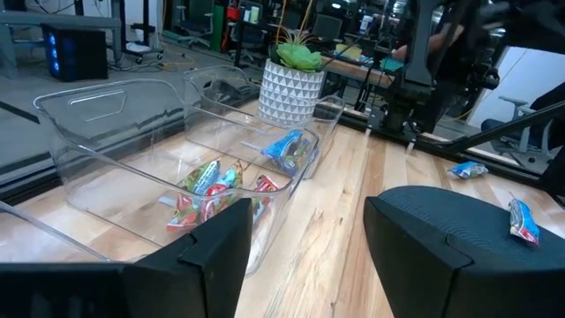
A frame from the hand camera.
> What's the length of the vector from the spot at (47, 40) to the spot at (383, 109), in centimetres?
Close to 332 centimetres.
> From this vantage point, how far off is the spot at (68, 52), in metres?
I'd say 2.74 metres.
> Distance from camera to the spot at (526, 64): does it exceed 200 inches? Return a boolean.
false
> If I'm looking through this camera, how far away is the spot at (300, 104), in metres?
That's 0.63 metres.
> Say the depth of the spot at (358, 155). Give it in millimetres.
Looks like 591 millimetres.
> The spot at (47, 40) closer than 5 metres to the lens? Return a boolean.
true
